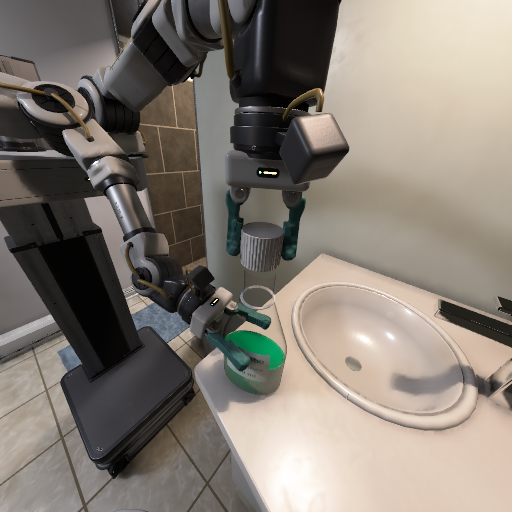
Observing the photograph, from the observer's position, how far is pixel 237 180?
0.548ft

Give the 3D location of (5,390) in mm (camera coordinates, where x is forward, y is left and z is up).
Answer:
(1033, 1310, -704)

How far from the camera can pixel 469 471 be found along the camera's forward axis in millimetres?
260

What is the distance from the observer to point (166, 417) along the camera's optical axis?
89.3cm

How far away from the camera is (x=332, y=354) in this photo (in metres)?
0.533

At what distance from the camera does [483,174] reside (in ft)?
1.482

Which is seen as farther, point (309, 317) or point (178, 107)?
point (178, 107)

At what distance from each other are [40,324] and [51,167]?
4.568 feet

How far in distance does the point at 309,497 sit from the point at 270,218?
30.73 inches

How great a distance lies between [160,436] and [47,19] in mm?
1973

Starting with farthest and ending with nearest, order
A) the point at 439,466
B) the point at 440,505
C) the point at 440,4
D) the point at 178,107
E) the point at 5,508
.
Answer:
the point at 178,107
the point at 5,508
the point at 440,4
the point at 439,466
the point at 440,505

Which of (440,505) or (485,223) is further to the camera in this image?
(485,223)

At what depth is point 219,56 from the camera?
74.8 centimetres

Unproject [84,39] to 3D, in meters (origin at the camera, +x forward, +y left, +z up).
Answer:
(0.999, 0.868, 1.095)

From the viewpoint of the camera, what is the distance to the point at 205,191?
1.078m

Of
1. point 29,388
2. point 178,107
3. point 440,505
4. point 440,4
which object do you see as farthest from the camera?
point 178,107

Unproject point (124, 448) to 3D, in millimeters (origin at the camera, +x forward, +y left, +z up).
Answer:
(748, 498, -729)

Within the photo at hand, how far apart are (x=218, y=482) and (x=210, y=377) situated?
846 millimetres

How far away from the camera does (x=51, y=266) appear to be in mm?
631

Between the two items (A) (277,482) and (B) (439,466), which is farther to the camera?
(B) (439,466)

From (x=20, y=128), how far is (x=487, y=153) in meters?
0.910

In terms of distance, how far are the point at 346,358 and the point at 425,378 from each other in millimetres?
161

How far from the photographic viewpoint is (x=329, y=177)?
659mm
